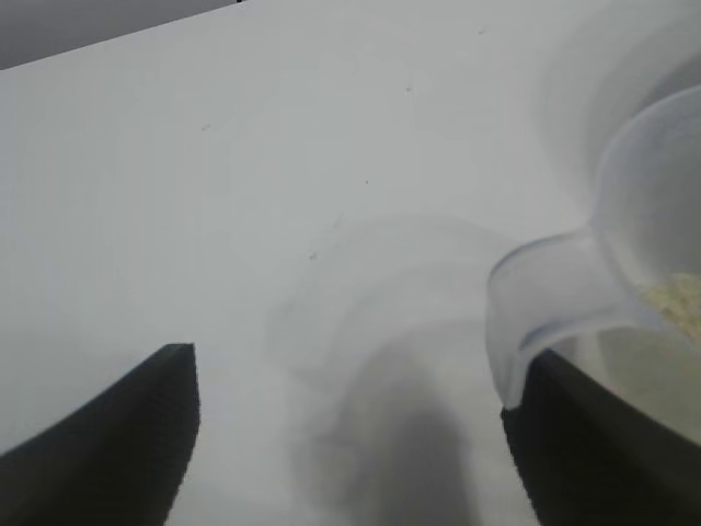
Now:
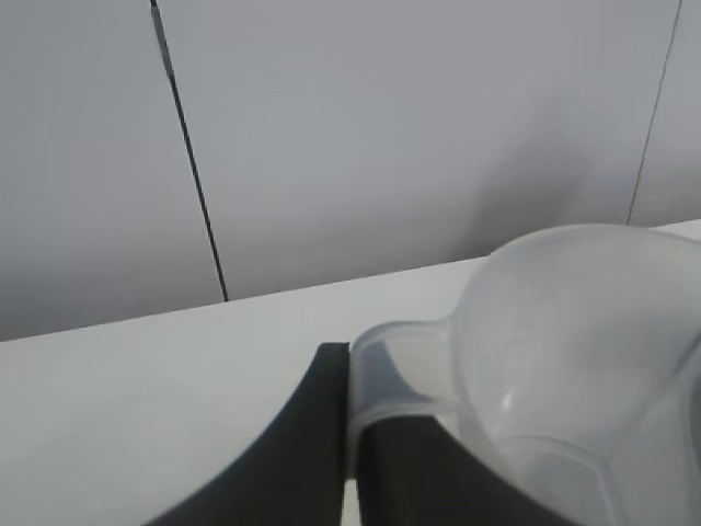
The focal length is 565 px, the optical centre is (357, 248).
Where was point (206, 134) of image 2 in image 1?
out of view
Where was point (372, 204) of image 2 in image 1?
out of view
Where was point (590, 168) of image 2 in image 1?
out of view
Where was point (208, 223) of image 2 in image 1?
out of view
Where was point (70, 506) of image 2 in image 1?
[97, 192]
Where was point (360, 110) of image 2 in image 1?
out of view
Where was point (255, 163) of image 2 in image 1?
out of view
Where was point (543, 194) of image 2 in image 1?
out of view
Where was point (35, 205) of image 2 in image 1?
out of view
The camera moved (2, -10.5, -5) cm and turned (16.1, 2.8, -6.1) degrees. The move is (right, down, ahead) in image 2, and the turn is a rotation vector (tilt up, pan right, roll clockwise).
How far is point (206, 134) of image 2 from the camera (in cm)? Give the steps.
In image 1: out of view, so can't triangulate
Depth by eye ≈ 41.4 cm
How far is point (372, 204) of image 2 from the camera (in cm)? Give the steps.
In image 1: out of view, so can't triangulate
Depth by eye ≈ 48.2 cm
